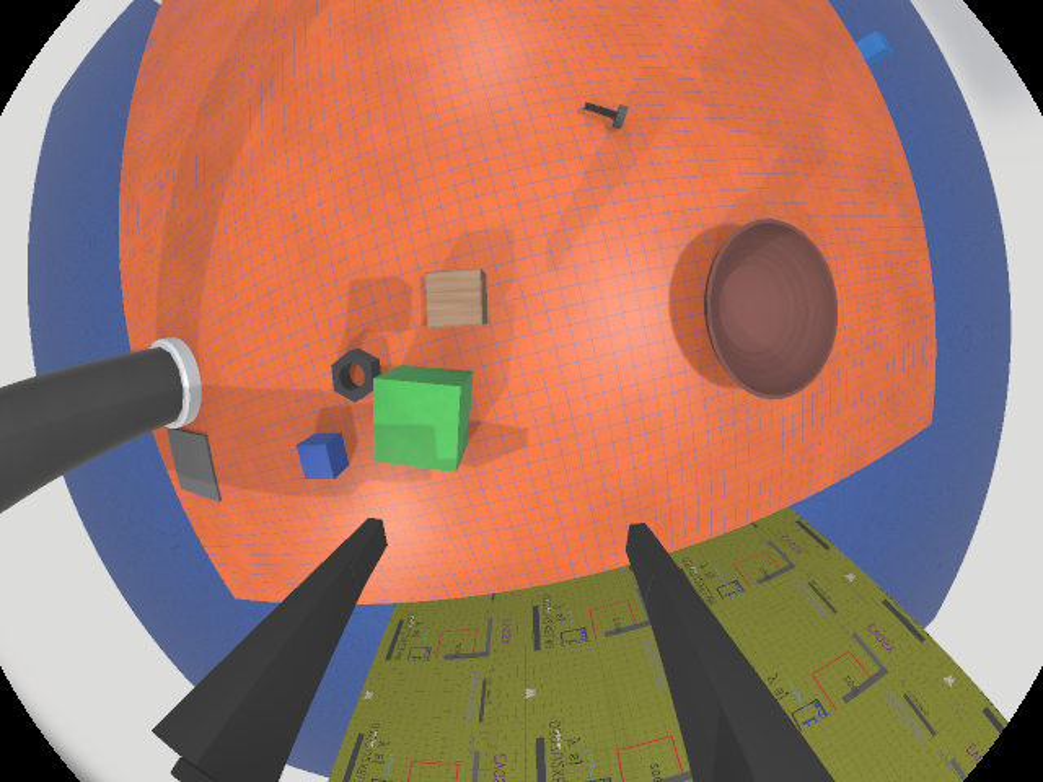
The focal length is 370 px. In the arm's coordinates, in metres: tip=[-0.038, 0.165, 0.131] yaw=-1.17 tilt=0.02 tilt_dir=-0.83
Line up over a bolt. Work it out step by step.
Bolt: at (610, 113)
Where the gripper would land: (512, 431)
Error right in the image ≈ 0.070 m
Error up in the image ≈ 0.231 m
Image right, in the arm's axes = (cos(yaw), sin(yaw)) = (cos(-1.17), sin(-1.17)) = (0.390, -0.921)
Image up, in the arm's axes = (-sin(yaw), cos(yaw)) = (0.921, 0.390)
Move = error right * image right + error up * image up = 0.070 * (0.390, -0.921) + 0.231 * (0.921, 0.390) = (0.240, 0.026) m
Target = tip + move = (-0.038, 0.165) + (0.240, 0.026) = (0.202, 0.191) m
Length of the move = sqrt(0.240^2 + 0.026^2) = 0.241 m
Lined up to begin with (within 0.02 m)? 0.241 >= 0.02, so no
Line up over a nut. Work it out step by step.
Nut: at (344, 373)
Where the gripper would land: (512, 431)
Error right in the image ≈ -0.122 m
Error up in the image ≈ 0.045 m
Image right, in the arm's axes = (cos(yaw), sin(yaw)) = (cos(-1.17), sin(-1.17)) = (0.390, -0.921)
Image up, in the arm's axes = (-sin(yaw), cos(yaw)) = (0.921, 0.390)
Move = error right * image right + error up * image up = -0.122 * (0.390, -0.921) + 0.045 * (0.921, 0.390) = (-0.006, 0.130) m
Target = tip + move = (-0.038, 0.165) + (-0.006, 0.130) = (-0.044, 0.295) m
Length of the move = sqrt((-0.006)^2 + 0.130^2) = 0.130 m
Lined up to begin with (within 0.02 m)? 0.130 >= 0.02, so no
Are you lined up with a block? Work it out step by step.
Block: at (323, 455)
Where the gripper would land: (512, 431)
Error right in the image ≈ -0.138 m
Error up in the image ≈ -0.011 m
Image right, in the arm's axes = (cos(yaw), sin(yaw)) = (cos(-1.17), sin(-1.17)) = (0.390, -0.921)
Image up, in the arm's axes = (-sin(yaw), cos(yaw)) = (0.921, 0.390)
Move = error right * image right + error up * image up = -0.138 * (0.390, -0.921) + (-0.011) * (0.921, 0.390) = (-0.064, 0.123) m
Target = tip + move = (-0.038, 0.165) + (-0.064, 0.123) = (-0.102, 0.288) m
Length of the move = sqrt((-0.064)^2 + 0.123^2) = 0.139 m
Lined up (within 0.02 m)? 0.139 >= 0.02, so no
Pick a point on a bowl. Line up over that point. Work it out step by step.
Bowl: at (771, 308)
Where the gripper would land: (512, 431)
Error right in the image ≈ 0.202 m
Error up in the image ≈ 0.096 m
Image right, in the arm's axes = (cos(yaw), sin(yaw)) = (cos(-1.17), sin(-1.17)) = (0.390, -0.921)
Image up, in the arm's axes = (-sin(yaw), cos(yaw)) = (0.921, 0.390)
Move = error right * image right + error up * image up = 0.202 * (0.390, -0.921) + 0.096 * (0.921, 0.390) = (0.167, -0.149) m
Target = tip + move = (-0.038, 0.165) + (0.167, -0.149) = (0.129, 0.016) m
Length of the move = sqrt(0.167^2 + (-0.149)^2) = 0.224 m
Lined up to begin with (within 0.02 m)? 0.224 >= 0.02, so no
